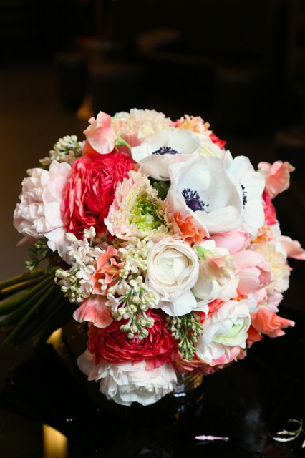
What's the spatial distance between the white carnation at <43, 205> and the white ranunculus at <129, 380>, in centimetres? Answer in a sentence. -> The white ranunculus at <129, 380> lies at a distance from the white carnation at <43, 205> of about 15.7 cm.
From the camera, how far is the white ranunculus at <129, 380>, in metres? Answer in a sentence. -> Along the camera's viewing axis, the white ranunculus at <129, 380> is 0.717 m out.
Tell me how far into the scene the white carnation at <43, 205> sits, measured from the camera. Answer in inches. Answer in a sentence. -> From the lens, the white carnation at <43, 205> is about 28.5 in away.
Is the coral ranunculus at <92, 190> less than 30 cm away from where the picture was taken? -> no
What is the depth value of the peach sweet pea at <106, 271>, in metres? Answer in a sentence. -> The z-distance from the camera to the peach sweet pea at <106, 271> is 0.693 m.
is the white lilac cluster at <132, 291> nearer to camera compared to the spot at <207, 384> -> yes
